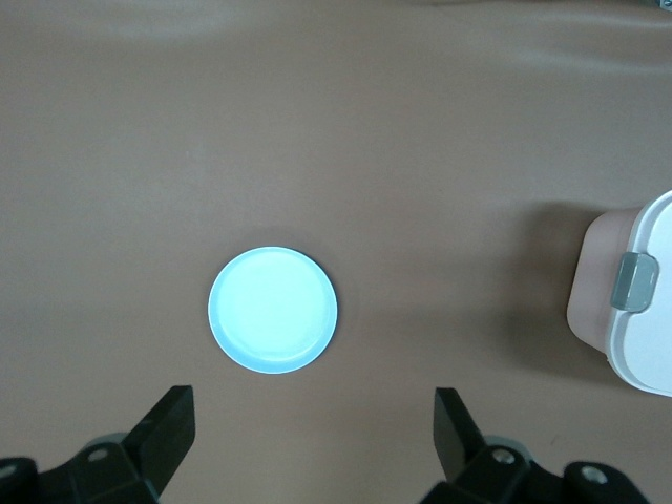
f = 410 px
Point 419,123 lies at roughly 58.3 cm from the camera.
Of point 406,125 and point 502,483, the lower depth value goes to point 502,483.
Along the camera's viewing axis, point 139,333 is 60.7 cm out.
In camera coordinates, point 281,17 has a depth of 57.2 cm.
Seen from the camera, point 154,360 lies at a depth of 61.0 cm.
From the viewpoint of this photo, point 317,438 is 62.0 cm away.
